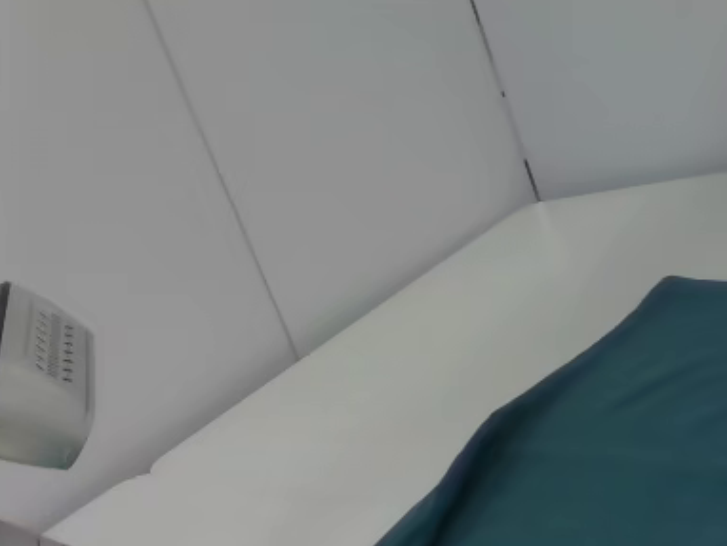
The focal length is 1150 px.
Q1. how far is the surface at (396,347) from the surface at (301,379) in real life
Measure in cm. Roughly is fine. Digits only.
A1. 10

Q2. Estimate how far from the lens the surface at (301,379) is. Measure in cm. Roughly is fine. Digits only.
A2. 110

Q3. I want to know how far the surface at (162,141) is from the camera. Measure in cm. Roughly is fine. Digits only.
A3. 108

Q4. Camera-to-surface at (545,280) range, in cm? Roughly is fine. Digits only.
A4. 109

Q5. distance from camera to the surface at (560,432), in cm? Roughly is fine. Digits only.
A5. 76

